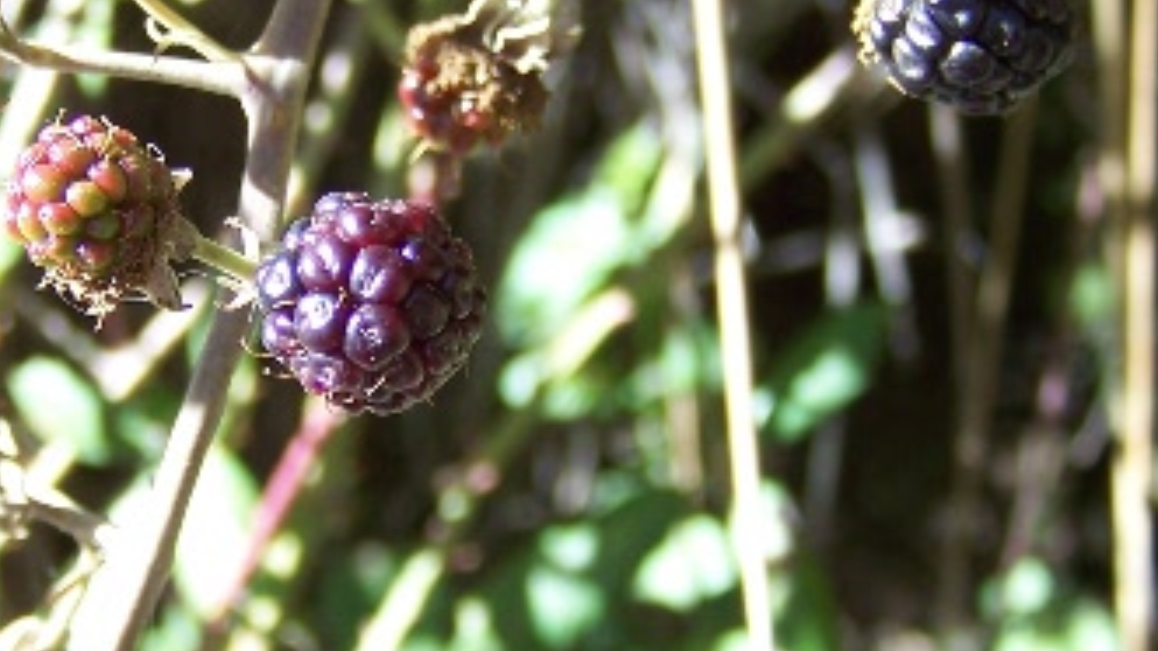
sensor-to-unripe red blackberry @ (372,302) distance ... 182 millimetres.
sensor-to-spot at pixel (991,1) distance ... 195 millimetres.
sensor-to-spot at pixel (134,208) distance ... 190 millimetres.
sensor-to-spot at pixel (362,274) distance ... 183 millimetres.
